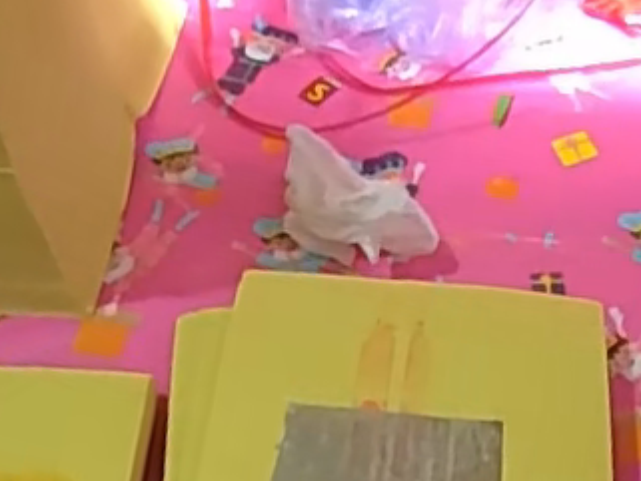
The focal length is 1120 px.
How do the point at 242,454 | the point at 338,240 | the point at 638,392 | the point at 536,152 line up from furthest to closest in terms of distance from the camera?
the point at 536,152
the point at 338,240
the point at 638,392
the point at 242,454

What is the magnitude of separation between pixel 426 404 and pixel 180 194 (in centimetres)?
19.3

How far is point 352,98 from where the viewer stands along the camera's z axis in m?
0.611

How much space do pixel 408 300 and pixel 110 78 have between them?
201 mm

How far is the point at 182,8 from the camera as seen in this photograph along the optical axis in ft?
2.195

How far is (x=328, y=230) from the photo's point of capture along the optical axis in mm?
539

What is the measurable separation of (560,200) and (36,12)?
0.874 feet

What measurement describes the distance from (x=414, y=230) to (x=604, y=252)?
101 mm

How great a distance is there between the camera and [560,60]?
24.91 inches

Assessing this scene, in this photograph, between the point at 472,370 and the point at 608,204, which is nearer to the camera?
the point at 472,370

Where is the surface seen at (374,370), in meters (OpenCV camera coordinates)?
(0.022, 0.054, 0.460)

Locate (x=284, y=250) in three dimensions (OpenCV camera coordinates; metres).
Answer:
(-0.017, 0.005, 0.552)

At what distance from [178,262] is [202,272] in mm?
13

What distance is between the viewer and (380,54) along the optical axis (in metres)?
0.630

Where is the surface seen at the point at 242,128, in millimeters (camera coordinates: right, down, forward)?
(-41, -60, 608)

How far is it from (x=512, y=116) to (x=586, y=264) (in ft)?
0.341

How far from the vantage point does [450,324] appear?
47.5 centimetres

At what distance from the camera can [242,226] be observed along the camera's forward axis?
22.24 inches

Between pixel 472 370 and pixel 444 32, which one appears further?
pixel 444 32

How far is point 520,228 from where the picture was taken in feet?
1.837

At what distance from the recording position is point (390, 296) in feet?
1.584

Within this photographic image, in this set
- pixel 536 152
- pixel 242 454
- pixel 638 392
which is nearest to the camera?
pixel 242 454
